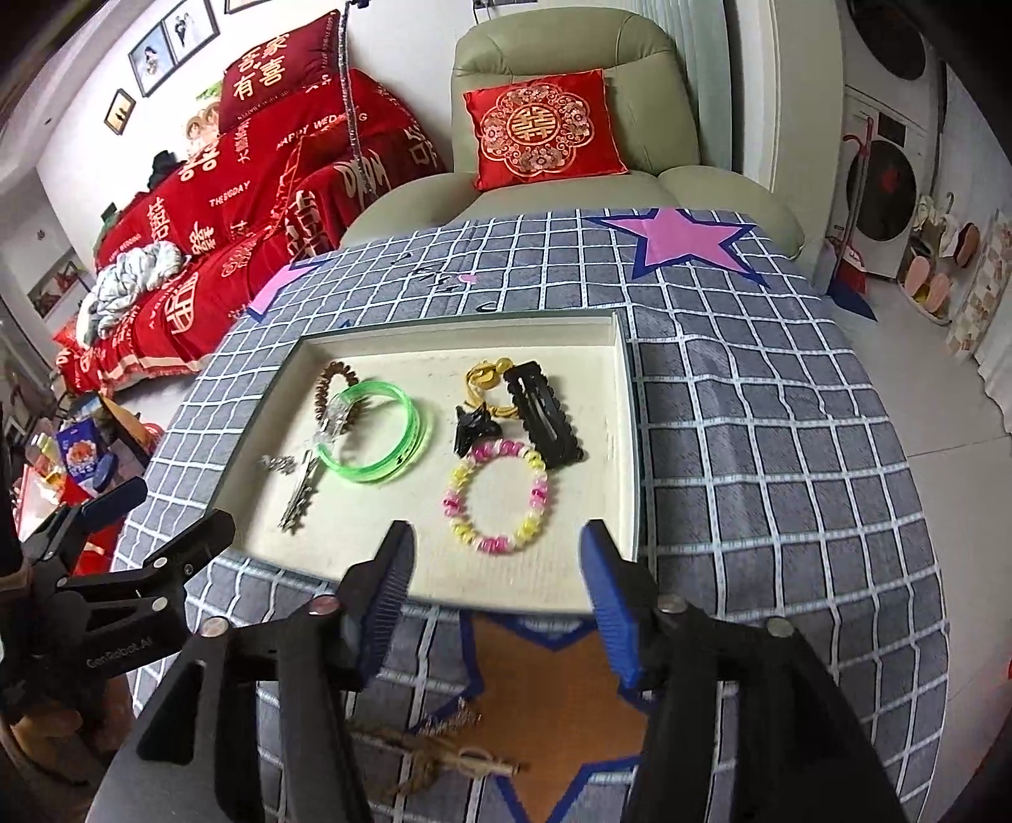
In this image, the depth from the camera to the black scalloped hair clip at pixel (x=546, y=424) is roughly 25 centimeters.
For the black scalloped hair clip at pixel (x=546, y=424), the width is 3 centimeters.
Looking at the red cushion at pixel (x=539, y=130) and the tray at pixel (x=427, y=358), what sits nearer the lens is the tray.
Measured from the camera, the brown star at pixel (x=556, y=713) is 15 centimeters away.
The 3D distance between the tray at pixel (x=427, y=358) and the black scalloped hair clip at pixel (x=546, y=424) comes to 13 centimeters.
